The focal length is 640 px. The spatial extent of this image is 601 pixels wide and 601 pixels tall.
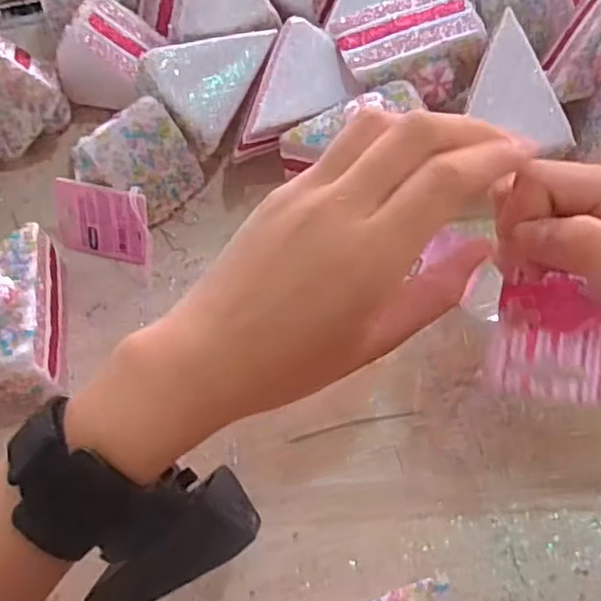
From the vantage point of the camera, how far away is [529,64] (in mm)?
352

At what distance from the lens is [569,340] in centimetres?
24.7

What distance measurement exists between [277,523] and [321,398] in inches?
2.58

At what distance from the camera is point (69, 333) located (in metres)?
0.372

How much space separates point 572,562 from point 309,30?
1.045 ft

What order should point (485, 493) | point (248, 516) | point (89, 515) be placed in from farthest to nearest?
point (485, 493)
point (248, 516)
point (89, 515)

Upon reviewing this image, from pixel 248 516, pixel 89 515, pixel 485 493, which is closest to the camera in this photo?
pixel 89 515

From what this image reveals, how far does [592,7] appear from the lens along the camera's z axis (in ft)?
1.263

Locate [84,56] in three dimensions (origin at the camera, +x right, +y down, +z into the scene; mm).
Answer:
(-141, -161, 419)

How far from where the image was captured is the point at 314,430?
1.104 feet

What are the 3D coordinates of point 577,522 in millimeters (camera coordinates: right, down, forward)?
(132, 105, 305)

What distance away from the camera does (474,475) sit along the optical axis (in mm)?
319

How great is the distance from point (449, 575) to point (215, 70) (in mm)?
299

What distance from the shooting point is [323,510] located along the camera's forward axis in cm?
31.7

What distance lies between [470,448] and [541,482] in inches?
1.44

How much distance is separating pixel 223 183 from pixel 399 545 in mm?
240

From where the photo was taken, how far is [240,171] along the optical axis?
418 mm

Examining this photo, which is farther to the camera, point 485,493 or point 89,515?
point 485,493

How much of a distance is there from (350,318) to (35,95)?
287 millimetres

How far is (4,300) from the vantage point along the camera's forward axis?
1.052 feet

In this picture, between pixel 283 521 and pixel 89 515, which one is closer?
pixel 89 515

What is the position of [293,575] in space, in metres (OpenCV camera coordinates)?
(-0.002, 0.126, 0.306)
